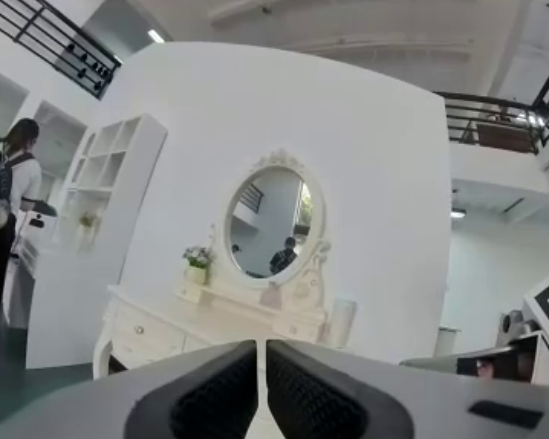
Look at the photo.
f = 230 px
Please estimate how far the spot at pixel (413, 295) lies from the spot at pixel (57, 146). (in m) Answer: 4.857 m
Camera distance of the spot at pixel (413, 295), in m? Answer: 0.801 m
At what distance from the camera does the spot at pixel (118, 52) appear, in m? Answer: 3.149 m
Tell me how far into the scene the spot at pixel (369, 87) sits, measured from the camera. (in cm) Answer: 115.0 cm
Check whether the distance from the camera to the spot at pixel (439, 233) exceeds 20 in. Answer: Yep
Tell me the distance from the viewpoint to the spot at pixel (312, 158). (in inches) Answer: 44.7 in
